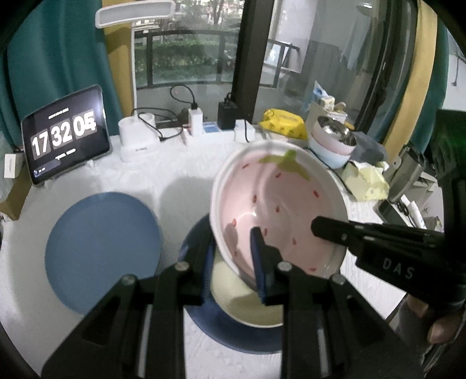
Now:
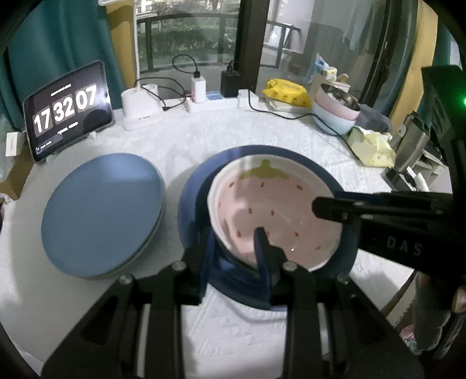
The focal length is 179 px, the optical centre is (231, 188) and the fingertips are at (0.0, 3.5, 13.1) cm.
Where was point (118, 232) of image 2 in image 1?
[120, 270]
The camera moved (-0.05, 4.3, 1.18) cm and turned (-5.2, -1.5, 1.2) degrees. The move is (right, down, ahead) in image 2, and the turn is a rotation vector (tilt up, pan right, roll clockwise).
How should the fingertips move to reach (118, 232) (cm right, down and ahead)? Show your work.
In image 1: (120, 270)
Lens distortion: too large to triangulate
Depth ≈ 19.0 cm
Right of the camera ≈ -14.4 cm
Down from the camera ≈ 5.6 cm
From the fingertips = (right, down, depth) − fingertips = (-14.4, 5.6, 19.0) − (0.0, 3.5, 13.1) = (-14.4, 2.1, 5.9) cm
If I closed now, would that point be between the fingertips? no
